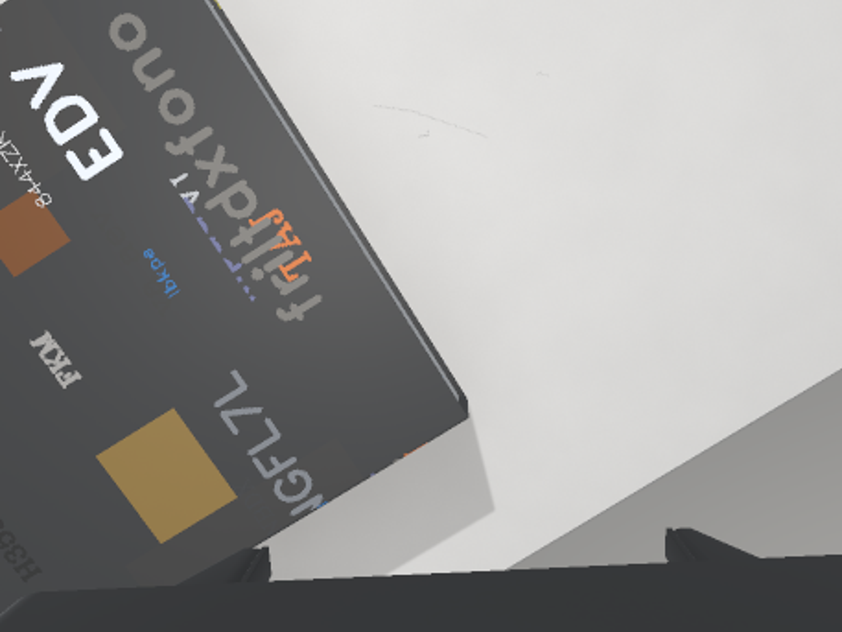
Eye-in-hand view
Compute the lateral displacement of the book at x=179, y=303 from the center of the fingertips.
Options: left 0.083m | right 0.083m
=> left 0.083m
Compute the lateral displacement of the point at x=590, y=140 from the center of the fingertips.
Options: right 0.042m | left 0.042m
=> right 0.042m
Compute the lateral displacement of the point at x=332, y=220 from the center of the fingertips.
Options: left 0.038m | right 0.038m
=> left 0.038m
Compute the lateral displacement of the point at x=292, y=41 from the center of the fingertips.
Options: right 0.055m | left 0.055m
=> left 0.055m
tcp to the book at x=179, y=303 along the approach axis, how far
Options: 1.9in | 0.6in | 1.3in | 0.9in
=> 1.9in
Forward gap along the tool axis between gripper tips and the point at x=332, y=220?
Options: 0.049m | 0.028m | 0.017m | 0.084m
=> 0.049m
